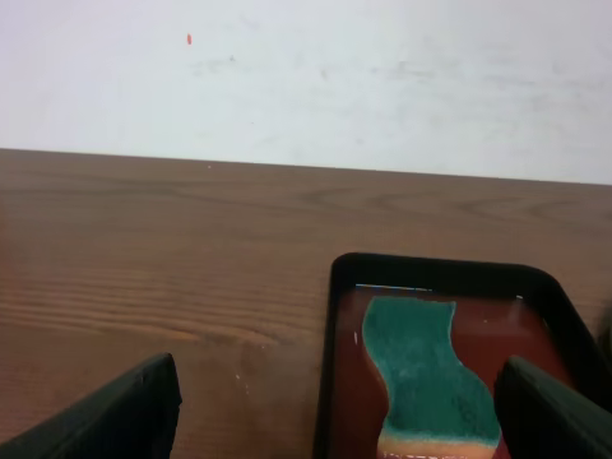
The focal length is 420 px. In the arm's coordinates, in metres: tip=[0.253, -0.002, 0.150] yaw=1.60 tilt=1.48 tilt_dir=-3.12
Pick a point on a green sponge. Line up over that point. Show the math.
Green sponge: at (441, 425)
Going straight down, the gripper lands: below the image
Offset right in the image ≈ 0.068 m
Offset up in the image ≈ 0.079 m
Image right, in the arm's axes = (cos(yaw), sin(yaw)) = (cos(1.60), sin(1.60)) = (-0.029, 1.000)
Image up, in the arm's axes = (-sin(yaw), cos(yaw)) = (-1.000, -0.029)
Move = offset right · image right + offset up · image up = 0.068 · (-0.029, 1.000) + 0.079 · (-1.000, -0.029) = (-0.081, 0.066) m
Goal = tip + move = (0.253, -0.002) + (-0.081, 0.066) = (0.172, 0.064) m
Distance to move = √((-0.081)² + 0.066²) = 0.104 m
Lined up already (within 0.02 m)? 0.104 ≥ 0.02, so no
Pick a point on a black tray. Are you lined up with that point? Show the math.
Black tray: at (476, 279)
Going straight down, the gripper lands: below the image
Offset right in the image ≈ 0.129 m
Offset up in the image ≈ 0.223 m
Image right, in the arm's axes = (cos(yaw), sin(yaw)) = (cos(1.60), sin(1.60)) = (-0.029, 1.000)
Image up, in the arm's axes = (-sin(yaw), cos(yaw)) = (-1.000, -0.029)
Move = offset right · image right + offset up · image up = 0.129 · (-0.029, 1.000) + 0.223 · (-1.000, -0.029) = (-0.227, 0.123) m
Goal = tip + move = (0.253, -0.002) + (-0.227, 0.123) = (0.026, 0.121) m
Distance to move = √((-0.227)² + 0.123²) = 0.258 m
Lined up (within 0.02 m)? 0.258 ≥ 0.02, so no
